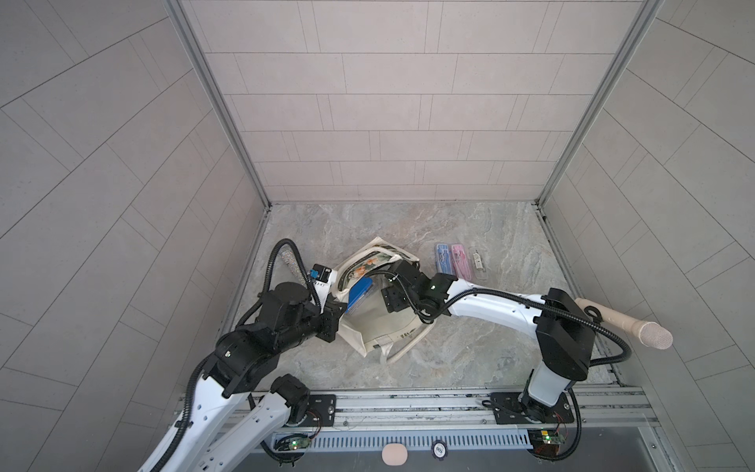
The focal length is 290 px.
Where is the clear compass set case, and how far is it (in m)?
(478, 262), 1.009 m
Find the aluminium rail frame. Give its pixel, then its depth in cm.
(294, 412), 63.4 cm
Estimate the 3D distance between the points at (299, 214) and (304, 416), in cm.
70.0
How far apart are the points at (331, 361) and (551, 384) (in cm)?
54.5
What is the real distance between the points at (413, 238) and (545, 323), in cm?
67.1
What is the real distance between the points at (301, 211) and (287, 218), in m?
0.060
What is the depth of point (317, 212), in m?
1.168
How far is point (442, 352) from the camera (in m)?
0.831
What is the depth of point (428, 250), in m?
1.059
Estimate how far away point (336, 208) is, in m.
1.192
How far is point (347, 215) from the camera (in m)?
1.163
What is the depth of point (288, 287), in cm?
49.5
